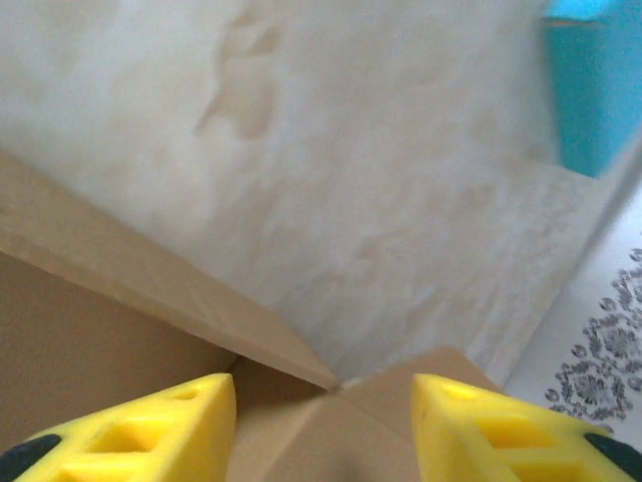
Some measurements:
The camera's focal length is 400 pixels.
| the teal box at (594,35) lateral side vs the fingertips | right |
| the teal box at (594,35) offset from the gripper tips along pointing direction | 16.5 centimeters |
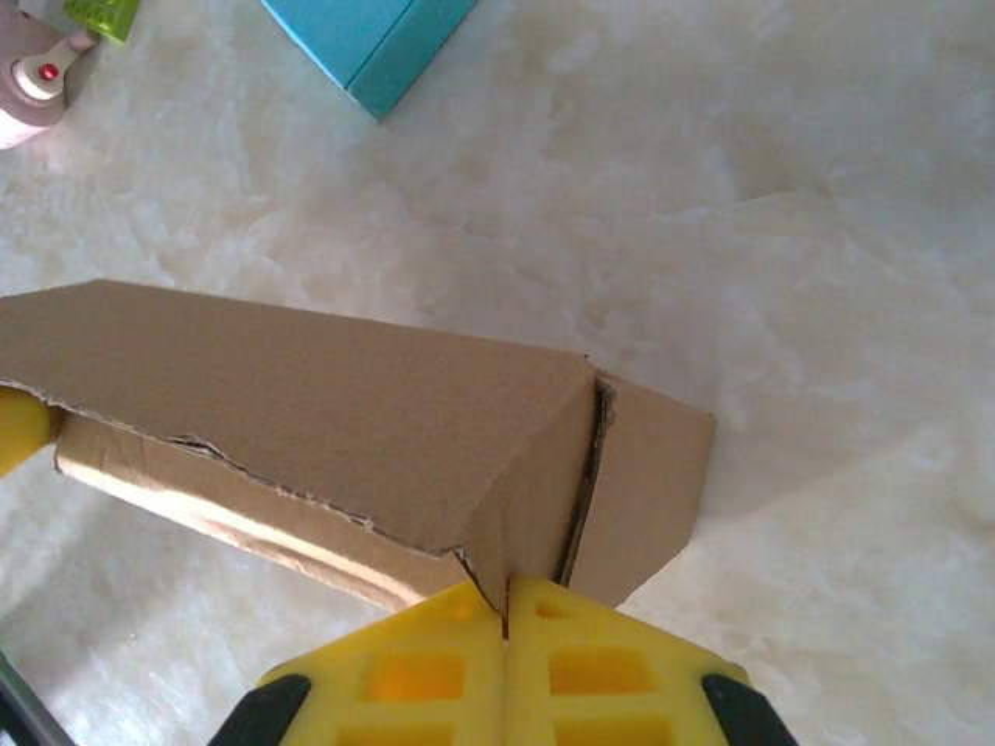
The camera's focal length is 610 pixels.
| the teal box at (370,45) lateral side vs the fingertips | left |
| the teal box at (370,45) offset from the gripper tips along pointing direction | 26.4 centimeters |
